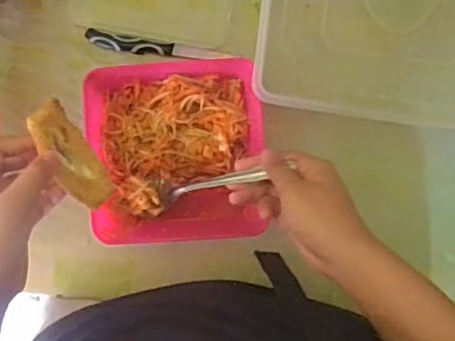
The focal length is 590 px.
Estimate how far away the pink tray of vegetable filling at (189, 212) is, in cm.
56.7
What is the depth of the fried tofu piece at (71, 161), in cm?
42.6
